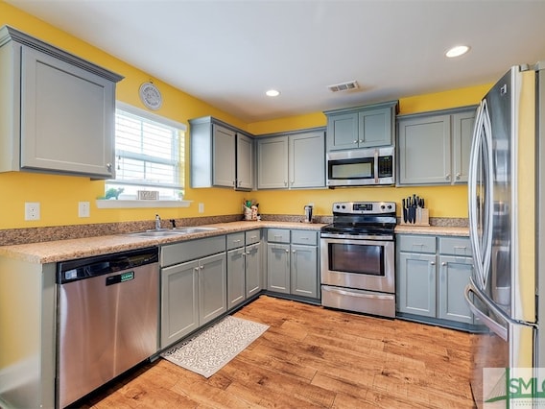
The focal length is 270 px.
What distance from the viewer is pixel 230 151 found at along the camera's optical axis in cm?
349

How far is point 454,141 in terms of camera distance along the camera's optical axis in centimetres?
288

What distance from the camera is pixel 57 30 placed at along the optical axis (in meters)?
2.02

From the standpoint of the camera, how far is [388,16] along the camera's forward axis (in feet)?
6.20

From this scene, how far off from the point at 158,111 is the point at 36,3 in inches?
45.4

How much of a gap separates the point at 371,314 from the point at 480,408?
4.73ft

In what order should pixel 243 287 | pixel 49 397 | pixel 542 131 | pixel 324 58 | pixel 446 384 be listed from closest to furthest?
pixel 542 131 < pixel 49 397 < pixel 446 384 < pixel 324 58 < pixel 243 287

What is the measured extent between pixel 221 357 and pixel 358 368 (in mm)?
1055

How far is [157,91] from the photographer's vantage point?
280 cm

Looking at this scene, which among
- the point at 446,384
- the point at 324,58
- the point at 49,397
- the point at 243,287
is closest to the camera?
the point at 49,397

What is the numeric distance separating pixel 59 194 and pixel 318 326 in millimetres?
2512

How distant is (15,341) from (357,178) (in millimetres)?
3263

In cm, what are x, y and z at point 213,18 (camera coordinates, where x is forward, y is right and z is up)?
(191, -42, 132)

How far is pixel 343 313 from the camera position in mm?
2992

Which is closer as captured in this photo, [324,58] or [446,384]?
[446,384]

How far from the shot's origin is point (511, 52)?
2309mm

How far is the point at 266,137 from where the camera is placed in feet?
12.9

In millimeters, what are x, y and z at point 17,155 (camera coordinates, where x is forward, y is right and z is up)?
(1608, -1520, 295)

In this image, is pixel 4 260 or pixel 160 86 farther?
pixel 160 86

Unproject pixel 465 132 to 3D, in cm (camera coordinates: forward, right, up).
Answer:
(284, 207, 76)

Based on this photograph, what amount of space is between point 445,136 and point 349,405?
9.04 ft

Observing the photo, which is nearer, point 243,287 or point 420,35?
point 420,35

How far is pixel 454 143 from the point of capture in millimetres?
2883
